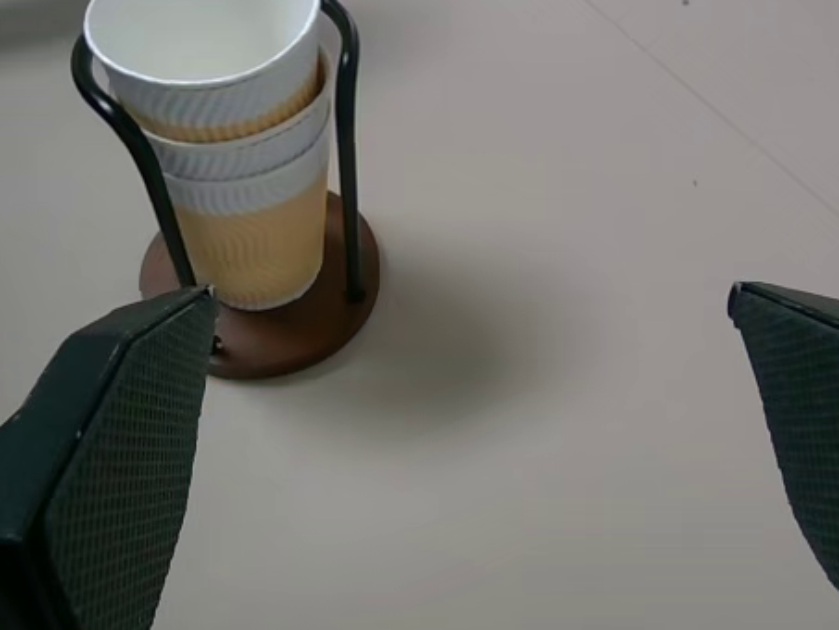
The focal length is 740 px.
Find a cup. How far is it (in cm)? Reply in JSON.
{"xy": [199, 32], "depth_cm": 24.7}
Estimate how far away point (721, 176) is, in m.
0.377
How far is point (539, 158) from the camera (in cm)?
38.0
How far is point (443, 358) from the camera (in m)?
0.303
